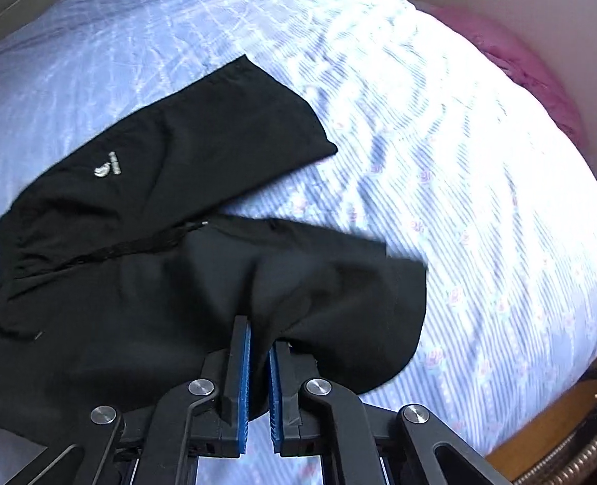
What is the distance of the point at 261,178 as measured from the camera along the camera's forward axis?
0.36m

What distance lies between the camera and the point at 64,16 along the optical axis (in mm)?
775

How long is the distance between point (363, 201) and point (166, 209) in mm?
224

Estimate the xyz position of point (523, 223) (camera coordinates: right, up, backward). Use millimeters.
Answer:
(282, 22, -326)

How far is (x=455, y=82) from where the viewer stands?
43.0 centimetres

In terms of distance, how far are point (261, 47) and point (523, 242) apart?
0.51 meters

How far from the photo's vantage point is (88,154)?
0.40 meters

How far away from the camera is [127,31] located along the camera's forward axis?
24.11 inches

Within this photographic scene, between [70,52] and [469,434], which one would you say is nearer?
[469,434]

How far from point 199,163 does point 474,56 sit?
539 millimetres

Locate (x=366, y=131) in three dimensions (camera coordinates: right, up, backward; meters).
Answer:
(0.090, 0.141, -0.390)

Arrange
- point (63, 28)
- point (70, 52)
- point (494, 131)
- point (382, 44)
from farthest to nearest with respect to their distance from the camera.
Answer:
point (63, 28)
point (70, 52)
point (382, 44)
point (494, 131)

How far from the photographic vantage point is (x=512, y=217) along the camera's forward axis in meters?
0.33

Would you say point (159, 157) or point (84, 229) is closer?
point (84, 229)

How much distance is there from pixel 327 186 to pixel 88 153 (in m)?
0.36

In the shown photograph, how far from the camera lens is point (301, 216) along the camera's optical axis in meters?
0.34

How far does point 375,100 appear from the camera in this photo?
0.41 meters
